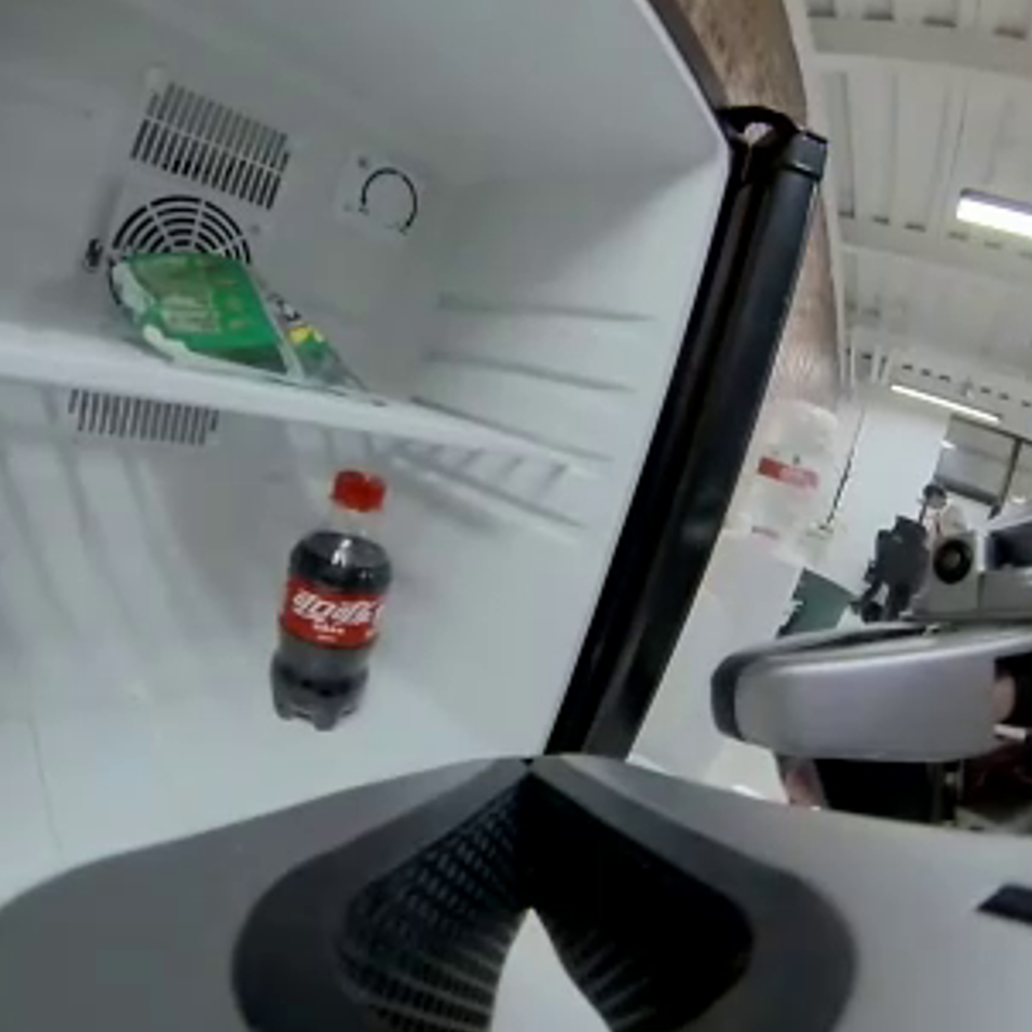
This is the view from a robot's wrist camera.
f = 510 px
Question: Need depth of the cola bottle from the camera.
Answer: 268 mm

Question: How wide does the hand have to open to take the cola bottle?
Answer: 49 mm

